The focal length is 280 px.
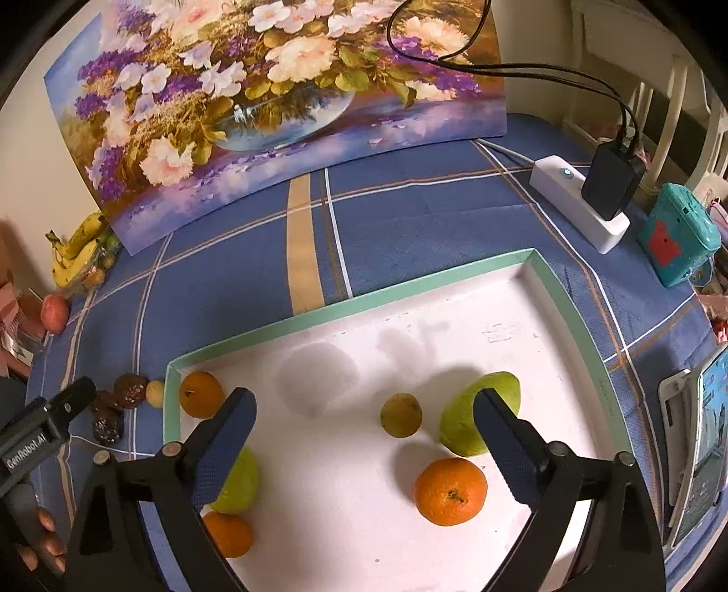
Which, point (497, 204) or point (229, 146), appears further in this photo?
point (229, 146)

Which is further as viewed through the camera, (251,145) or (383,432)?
(251,145)

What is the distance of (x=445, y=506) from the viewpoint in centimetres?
10.6

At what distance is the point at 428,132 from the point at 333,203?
0.158 metres

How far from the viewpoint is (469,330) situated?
0.585ft

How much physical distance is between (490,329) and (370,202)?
0.524ft

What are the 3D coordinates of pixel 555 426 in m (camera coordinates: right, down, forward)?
(0.122, 0.072, 0.135)

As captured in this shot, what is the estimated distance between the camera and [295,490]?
0.484 ft

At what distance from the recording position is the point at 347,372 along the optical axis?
0.591 ft

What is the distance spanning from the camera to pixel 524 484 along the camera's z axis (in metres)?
0.062

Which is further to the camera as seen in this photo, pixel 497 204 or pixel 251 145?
pixel 251 145

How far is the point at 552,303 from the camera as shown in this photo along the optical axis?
161 millimetres

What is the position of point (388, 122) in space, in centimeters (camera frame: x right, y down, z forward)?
(3.0, -22.1, 26.9)

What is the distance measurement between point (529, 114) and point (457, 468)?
530mm

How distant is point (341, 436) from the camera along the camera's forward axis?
0.528 feet

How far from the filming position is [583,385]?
13.7 centimetres

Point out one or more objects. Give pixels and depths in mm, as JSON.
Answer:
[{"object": "white tray", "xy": [357, 303], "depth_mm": 176}]

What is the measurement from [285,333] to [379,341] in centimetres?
6.3
